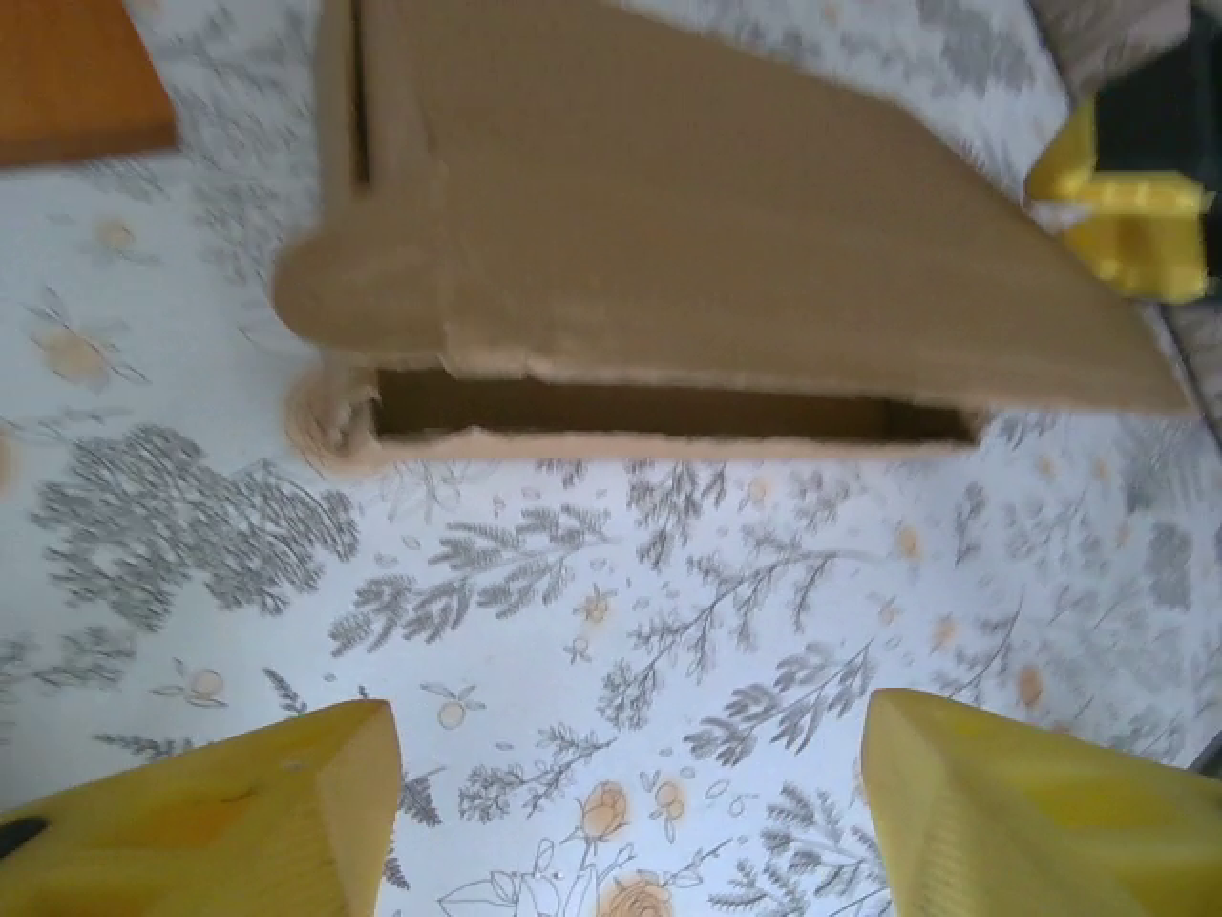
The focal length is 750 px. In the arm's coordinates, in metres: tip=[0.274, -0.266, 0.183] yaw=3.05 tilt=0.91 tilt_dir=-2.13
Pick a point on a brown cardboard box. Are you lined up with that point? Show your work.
Brown cardboard box: at (613, 237)
Where the gripper would land if it went straight down: (367, 724)
Gap right in the image ≈ 0.017 m
Gap up in the image ≈ 0.100 m
Image right, in the arm's axes = (cos(yaw), sin(yaw)) = (cos(3.05), sin(3.05)) = (-0.996, 0.091)
Image up, in the arm's axes = (-sin(yaw), cos(yaw)) = (-0.091, -0.996)
Move = gap right × image right + gap up × image up = 0.017 × (-0.996, 0.091) + 0.100 × (-0.091, -0.996) = (-0.026, -0.098) m
Goal = tip + move = (0.274, -0.266) + (-0.026, -0.098) = (0.248, -0.364) m
Length of the move = √((-0.026)² + (-0.098)²) = 0.101 m
Lined up (within 0.02 m)? 0.101 ≥ 0.02, so no
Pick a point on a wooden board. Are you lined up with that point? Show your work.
Wooden board: at (83, 94)
Where the gripper would land if it went straight down: (367, 724)
Gap right in the image ≈ -0.105 m
Gap up in the image ≈ 0.178 m
Image right, in the arm's axes = (cos(yaw), sin(yaw)) = (cos(3.05), sin(3.05)) = (-0.996, 0.091)
Image up, in the arm's axes = (-sin(yaw), cos(yaw)) = (-0.091, -0.996)
Move = gap right × image right + gap up × image up = -0.105 × (-0.996, 0.091) + 0.178 × (-0.091, -0.996) = (0.088, -0.187) m
Goal = tip + move = (0.274, -0.266) + (0.088, -0.187) = (0.362, -0.453) m
Length of the move = √(0.088² + (-0.187)²) = 0.207 m
Lined up (within 0.02 m)? 0.207 ≥ 0.02, so no
